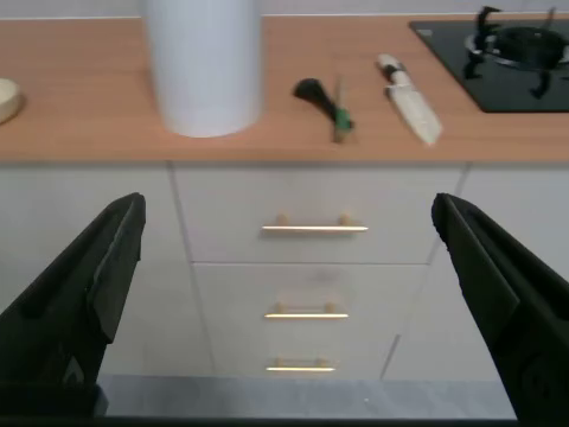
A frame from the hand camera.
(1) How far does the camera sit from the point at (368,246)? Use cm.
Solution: 53.9 cm
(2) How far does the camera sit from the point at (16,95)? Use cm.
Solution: 45.9 cm
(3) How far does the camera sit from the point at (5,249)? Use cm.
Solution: 54.6 cm
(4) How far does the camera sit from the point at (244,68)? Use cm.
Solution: 40.2 cm
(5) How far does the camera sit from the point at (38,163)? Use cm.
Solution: 43.2 cm
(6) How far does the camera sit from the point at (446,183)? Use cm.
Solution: 46.4 cm
